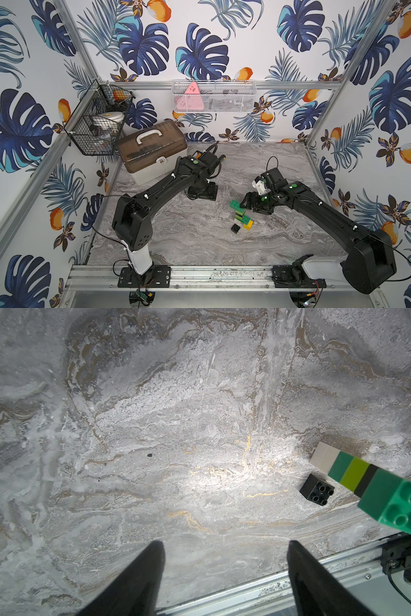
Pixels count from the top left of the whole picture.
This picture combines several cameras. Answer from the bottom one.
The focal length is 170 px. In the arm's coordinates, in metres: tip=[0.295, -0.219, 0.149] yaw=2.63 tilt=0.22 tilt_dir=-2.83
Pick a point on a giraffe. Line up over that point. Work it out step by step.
Giraffe: at (356, 476)
Where the gripper would land: (210, 462)
Offset right in the picture ≈ 0.134 m
Offset up in the picture ≈ 0.009 m (measured in the arm's xy plane; from this camera angle, the point appears below the landing spot)
Picture right, in the arm's axes = (cos(yaw), sin(yaw)) = (cos(2.63), sin(2.63)) = (-0.872, 0.490)
Picture up, in the arm's axes = (-sin(yaw), cos(yaw)) = (-0.490, -0.872)
Move = offset right × picture right + offset up × picture up = 0.134 × (-0.872, 0.490) + 0.009 × (-0.490, -0.872) = (-0.121, 0.058) m
Target = tip + move = (0.295, -0.219) + (-0.121, 0.058) = (0.174, -0.161) m
Distance to move = √((-0.121)² + 0.058²) = 0.134 m
Lined up to begin with (within 0.02 m)? 0.134 ≥ 0.02, so no
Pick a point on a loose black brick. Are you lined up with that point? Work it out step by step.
Loose black brick: at (317, 493)
Where the gripper would land: (210, 462)
Offset right in the picture ≈ 0.148 m
Offset up in the picture ≈ -0.045 m
Picture right, in the arm's axes = (cos(yaw), sin(yaw)) = (cos(2.63), sin(2.63)) = (-0.872, 0.490)
Picture up, in the arm's axes = (-sin(yaw), cos(yaw)) = (-0.490, -0.872)
Move = offset right × picture right + offset up × picture up = 0.148 × (-0.872, 0.490) + (-0.045) × (-0.490, -0.872) = (-0.107, 0.112) m
Target = tip + move = (0.295, -0.219) + (-0.107, 0.112) = (0.188, -0.107) m
Distance to move = √((-0.107)² + 0.112²) = 0.155 m
Lined up (within 0.02 m)? 0.155 ≥ 0.02, so no
